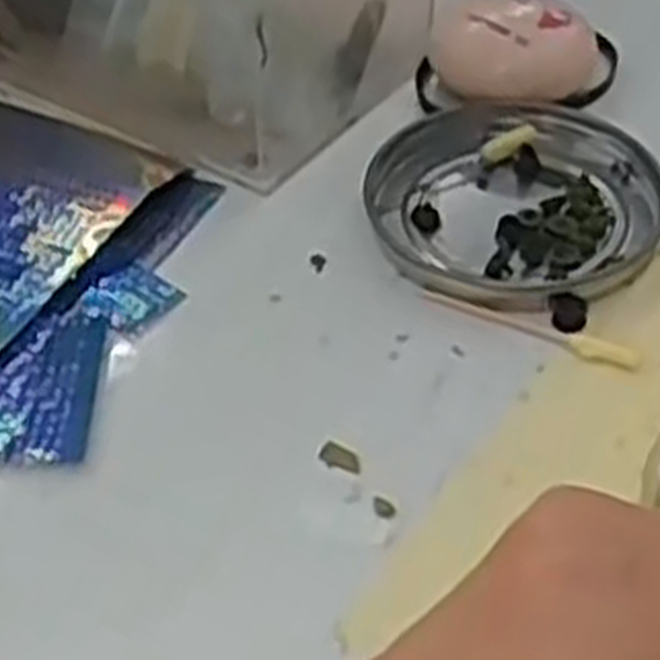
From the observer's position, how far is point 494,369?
0.334m

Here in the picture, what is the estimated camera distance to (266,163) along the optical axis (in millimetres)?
396

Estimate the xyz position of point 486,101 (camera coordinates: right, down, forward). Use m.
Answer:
(0.045, -0.066, 0.400)

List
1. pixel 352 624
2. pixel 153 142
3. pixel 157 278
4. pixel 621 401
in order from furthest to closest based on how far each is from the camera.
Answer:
pixel 153 142 → pixel 157 278 → pixel 621 401 → pixel 352 624

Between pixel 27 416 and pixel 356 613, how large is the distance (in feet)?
0.307

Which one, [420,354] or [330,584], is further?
[420,354]

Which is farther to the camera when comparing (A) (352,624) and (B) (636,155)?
(B) (636,155)

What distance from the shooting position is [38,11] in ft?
1.325

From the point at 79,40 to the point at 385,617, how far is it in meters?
0.201

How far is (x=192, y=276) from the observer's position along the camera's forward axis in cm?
36.2

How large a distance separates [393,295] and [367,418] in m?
0.043

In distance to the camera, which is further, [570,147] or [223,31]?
[570,147]

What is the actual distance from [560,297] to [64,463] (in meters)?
0.126

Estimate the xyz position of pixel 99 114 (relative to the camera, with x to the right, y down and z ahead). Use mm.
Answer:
(-67, -63, 411)

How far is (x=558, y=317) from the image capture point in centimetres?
34.3

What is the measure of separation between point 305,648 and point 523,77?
0.621ft

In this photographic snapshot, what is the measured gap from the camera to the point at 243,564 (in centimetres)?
29.6

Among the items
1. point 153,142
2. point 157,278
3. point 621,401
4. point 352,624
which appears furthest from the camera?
point 153,142

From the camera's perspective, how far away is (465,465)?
312mm

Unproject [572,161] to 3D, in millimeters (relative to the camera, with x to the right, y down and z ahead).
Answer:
(69, -48, 395)

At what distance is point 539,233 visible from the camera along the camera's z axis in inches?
14.37

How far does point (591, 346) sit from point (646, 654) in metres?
0.165

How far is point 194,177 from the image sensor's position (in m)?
0.394
